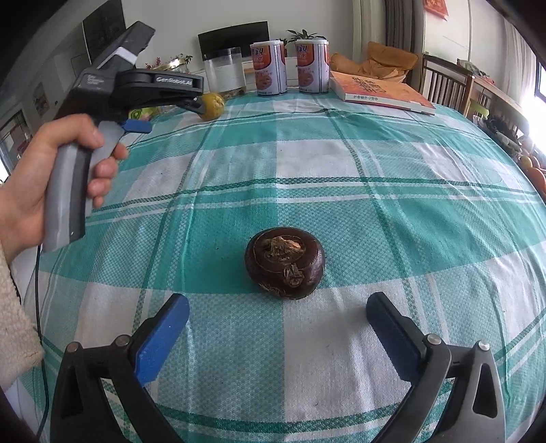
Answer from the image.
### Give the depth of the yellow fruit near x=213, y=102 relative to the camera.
~10.6 inches

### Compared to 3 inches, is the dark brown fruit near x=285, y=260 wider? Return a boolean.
False

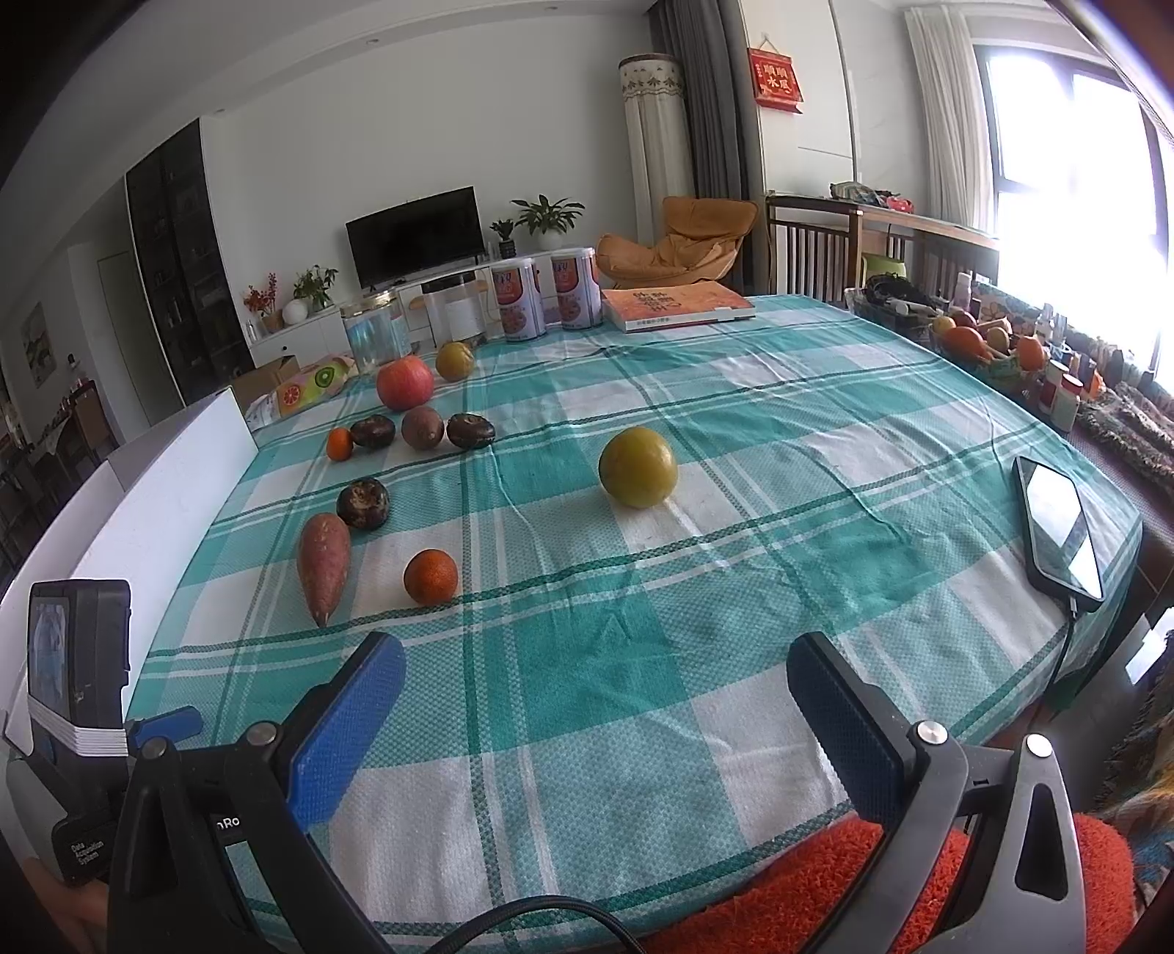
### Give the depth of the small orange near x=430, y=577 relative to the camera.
~9.2 inches

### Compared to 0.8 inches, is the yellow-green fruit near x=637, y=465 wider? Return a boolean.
True

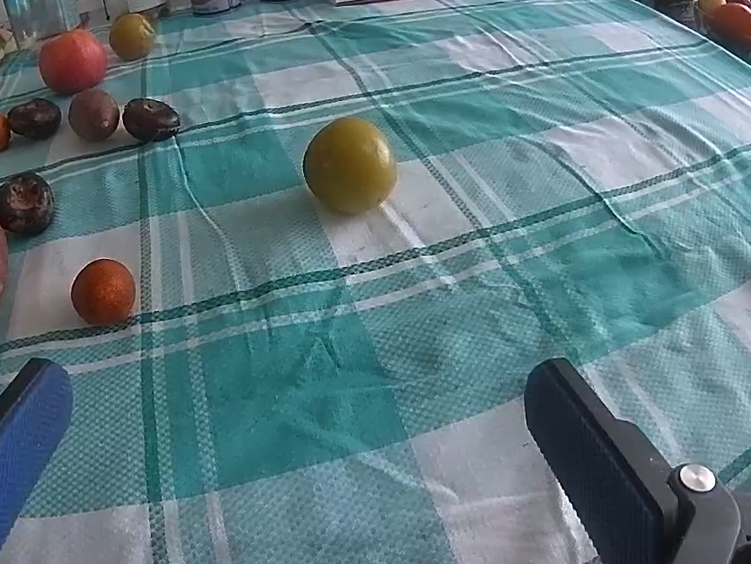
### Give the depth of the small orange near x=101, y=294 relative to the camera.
~9.2 inches

